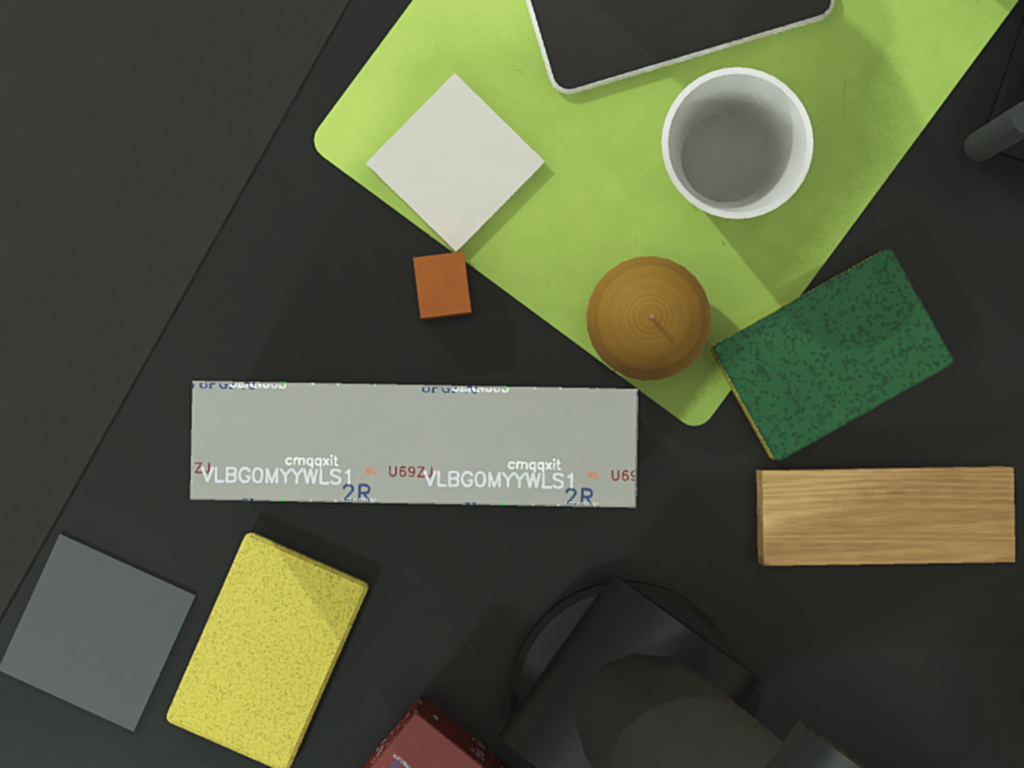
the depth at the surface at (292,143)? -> 2.02 m
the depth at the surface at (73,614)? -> 2.02 m
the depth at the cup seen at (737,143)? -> 2.02 m
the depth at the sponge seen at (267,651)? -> 2.00 m
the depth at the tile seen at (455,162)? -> 2.01 m
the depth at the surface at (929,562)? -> 1.97 m
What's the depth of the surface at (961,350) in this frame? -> 2.02 m
